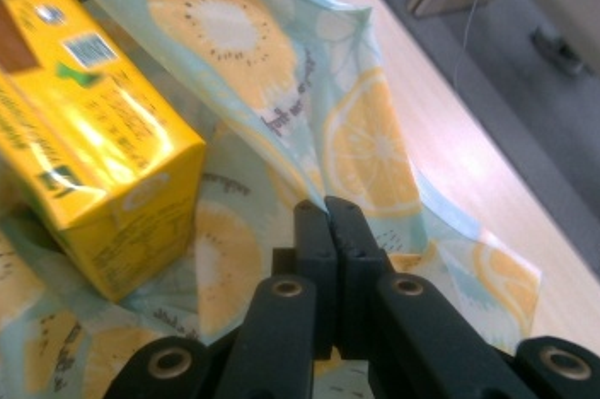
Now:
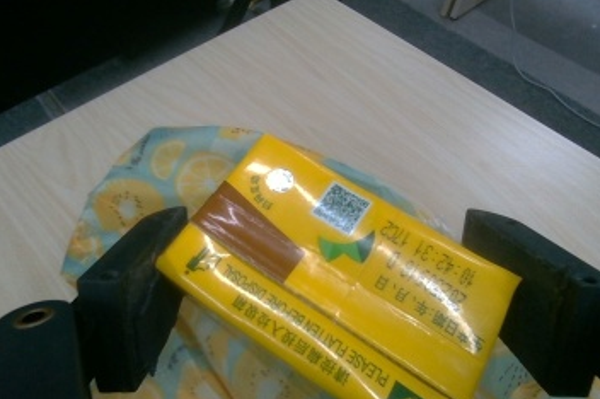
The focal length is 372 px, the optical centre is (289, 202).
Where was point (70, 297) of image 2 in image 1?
out of view
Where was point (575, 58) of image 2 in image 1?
[501, 94]
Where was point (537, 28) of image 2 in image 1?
[482, 55]
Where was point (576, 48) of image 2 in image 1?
[506, 86]
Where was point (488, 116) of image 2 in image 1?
[404, 70]
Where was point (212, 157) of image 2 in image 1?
out of view
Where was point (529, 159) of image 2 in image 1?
[428, 124]
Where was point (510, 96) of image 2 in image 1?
hidden
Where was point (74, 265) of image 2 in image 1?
out of view
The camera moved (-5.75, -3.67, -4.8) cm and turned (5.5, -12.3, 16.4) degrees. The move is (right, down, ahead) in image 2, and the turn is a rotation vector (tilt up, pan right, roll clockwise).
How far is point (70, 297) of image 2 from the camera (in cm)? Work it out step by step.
Match in image 1: out of view, so can't triangulate
Depth: about 25.8 cm
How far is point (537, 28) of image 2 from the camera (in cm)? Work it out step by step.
Match in image 1: (482, 55)
Lens distortion: small
Corrected for the turn = (482, 55) rotated by (-5.5, 12.3, -16.4) degrees = (533, 14)
Disparity in y = 14 - 28 = -14 px
Pixels from centre = 14 - 202 = -188 px
Depth = (focal length * move down - pixels from centre * move ahead) / disparity = (372 * (-3.67) - (-188) * (-4.8)) / (-14) = (-1365.24 - 902.4) / (-14) = -2267.64 / (-14) = 162.0 cm
